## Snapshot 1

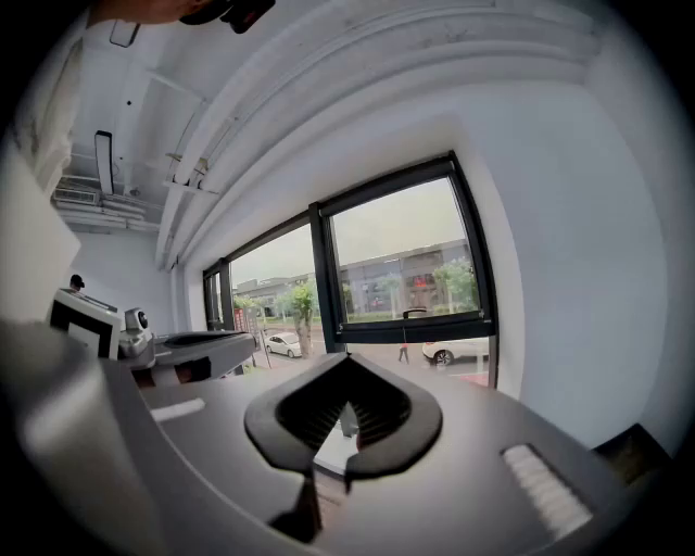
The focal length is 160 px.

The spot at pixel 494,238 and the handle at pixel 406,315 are 548 mm apart.
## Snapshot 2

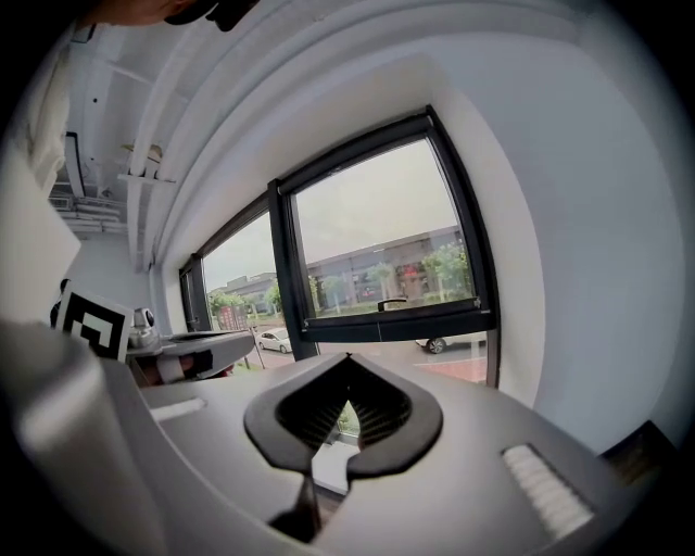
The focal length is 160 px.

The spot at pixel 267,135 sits 522 mm from the camera.
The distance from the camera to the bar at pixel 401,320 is 599 mm.
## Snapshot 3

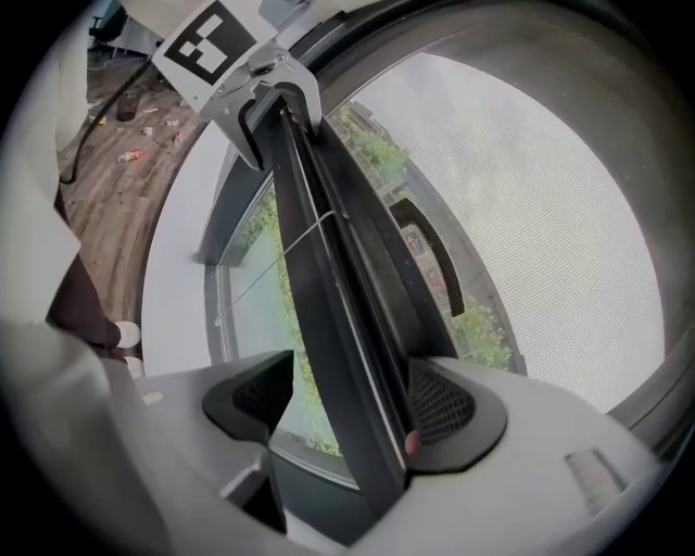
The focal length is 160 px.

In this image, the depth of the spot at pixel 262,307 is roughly 604 mm.
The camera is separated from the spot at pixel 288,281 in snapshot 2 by 784 mm.
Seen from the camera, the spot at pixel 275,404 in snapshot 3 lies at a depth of 64 mm.
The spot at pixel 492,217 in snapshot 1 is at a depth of 472 mm.
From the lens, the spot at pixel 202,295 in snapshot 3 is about 677 mm away.
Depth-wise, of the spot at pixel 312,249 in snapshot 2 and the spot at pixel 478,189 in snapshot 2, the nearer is the spot at pixel 478,189 in snapshot 2.
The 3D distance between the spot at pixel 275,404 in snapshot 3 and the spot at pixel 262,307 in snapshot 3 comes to 630 mm.
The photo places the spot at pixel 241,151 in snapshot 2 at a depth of 558 mm.
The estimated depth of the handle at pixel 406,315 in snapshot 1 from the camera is 828 mm.
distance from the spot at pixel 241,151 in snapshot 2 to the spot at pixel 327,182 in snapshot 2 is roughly 437 mm
